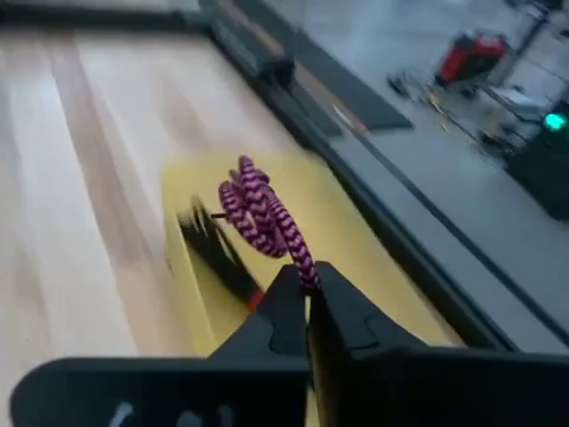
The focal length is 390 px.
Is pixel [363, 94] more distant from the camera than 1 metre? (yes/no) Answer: yes
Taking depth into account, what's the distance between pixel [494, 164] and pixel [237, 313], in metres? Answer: Just about 2.491 metres.
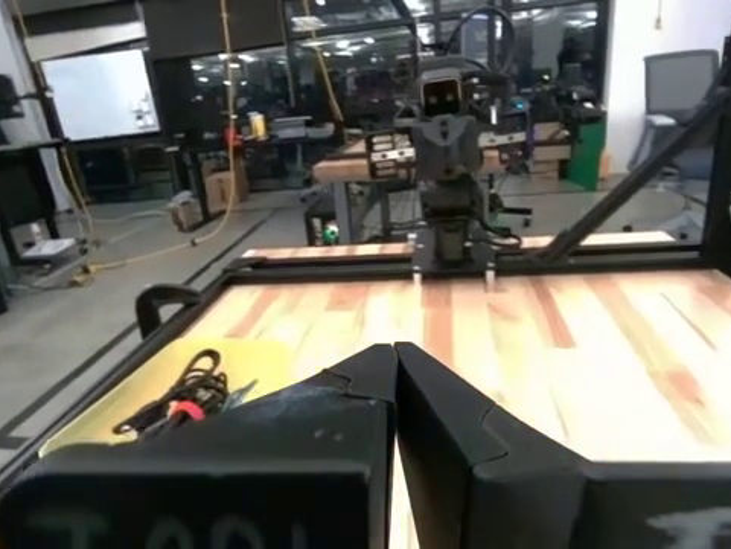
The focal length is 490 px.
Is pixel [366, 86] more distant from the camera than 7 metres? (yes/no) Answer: no
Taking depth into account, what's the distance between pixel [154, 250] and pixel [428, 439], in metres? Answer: Just about 4.506 metres.
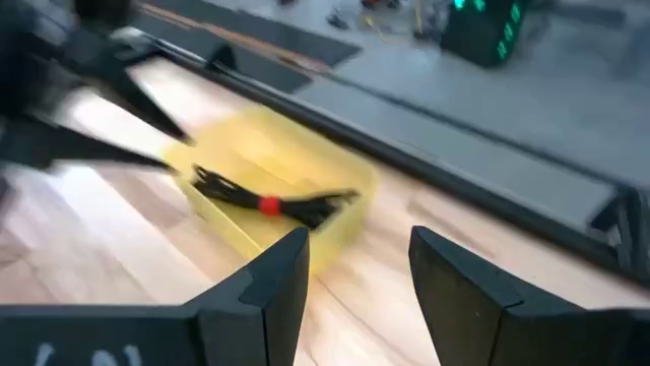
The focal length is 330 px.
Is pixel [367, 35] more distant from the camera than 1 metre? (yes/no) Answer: yes
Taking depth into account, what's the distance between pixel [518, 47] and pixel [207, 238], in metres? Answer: Just about 2.749 metres.
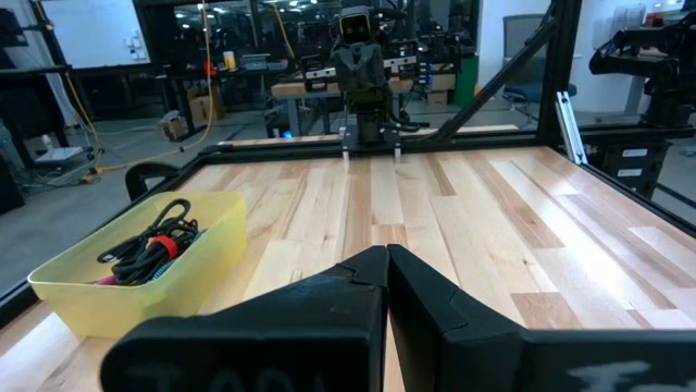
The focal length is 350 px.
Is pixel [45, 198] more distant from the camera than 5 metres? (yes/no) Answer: no
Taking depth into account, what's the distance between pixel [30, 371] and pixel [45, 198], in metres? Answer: Just about 3.638 metres.
